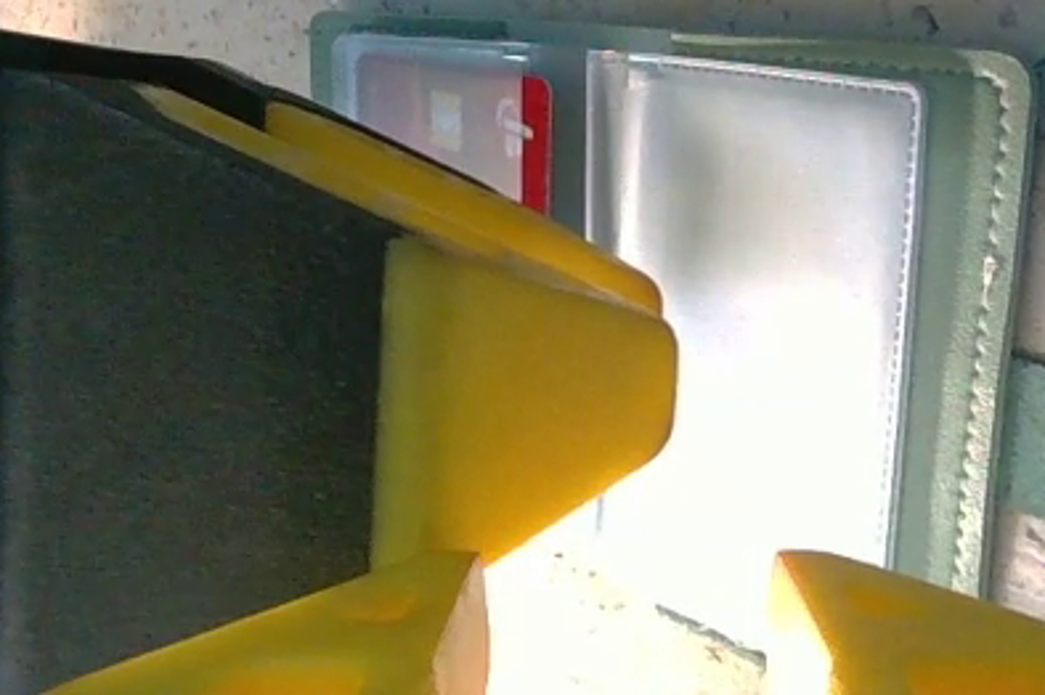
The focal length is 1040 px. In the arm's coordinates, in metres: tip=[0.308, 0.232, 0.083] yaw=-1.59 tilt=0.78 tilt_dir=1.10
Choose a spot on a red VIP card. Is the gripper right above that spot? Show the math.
Red VIP card: at (481, 120)
Spot straight below the gripper: (947, 415)
Gap right in the picture ≈ -0.089 m
Gap up in the picture ≈ 0.038 m
Picture right, in the arm's axes = (cos(yaw), sin(yaw)) = (cos(-1.59), sin(-1.59)) = (-0.019, -1.000)
Picture up, in the arm's axes = (-sin(yaw), cos(yaw)) = (1.000, -0.019)
Move = gap right × picture right + gap up × picture up = -0.089 × (-0.019, -1.000) + 0.038 × (1.000, -0.019) = (0.040, 0.088) m
New position = tip + move = (0.308, 0.232) + (0.040, 0.088) = (0.348, 0.320) m
Distance to move = √(0.040² + 0.088²) = 0.097 m
Lined up (within 0.02 m)? 0.097 ≥ 0.02, so no
